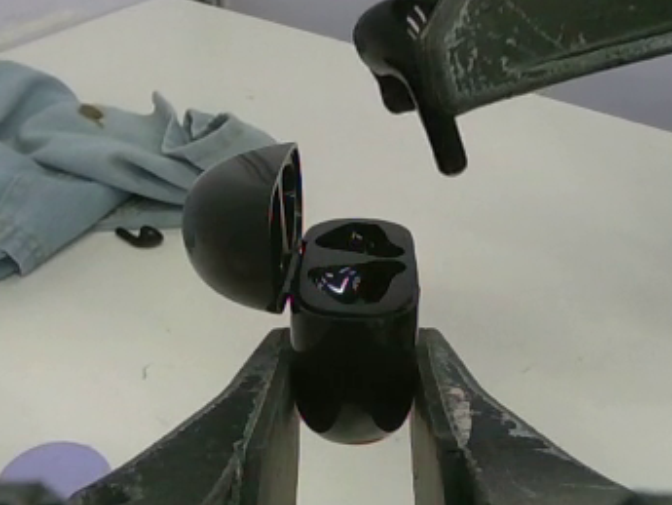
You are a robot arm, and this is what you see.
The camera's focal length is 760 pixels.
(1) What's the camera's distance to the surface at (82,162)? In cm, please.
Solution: 49.4
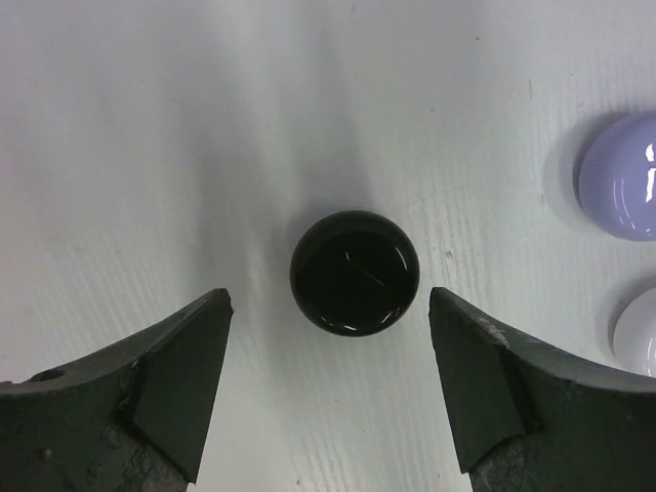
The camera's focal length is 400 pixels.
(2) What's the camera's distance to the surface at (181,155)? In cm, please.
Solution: 15.1
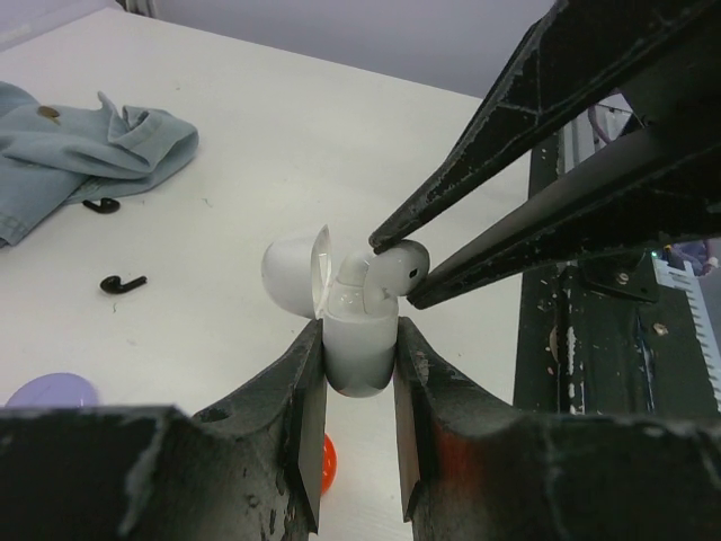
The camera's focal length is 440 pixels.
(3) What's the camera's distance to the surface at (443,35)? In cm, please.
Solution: 66.1
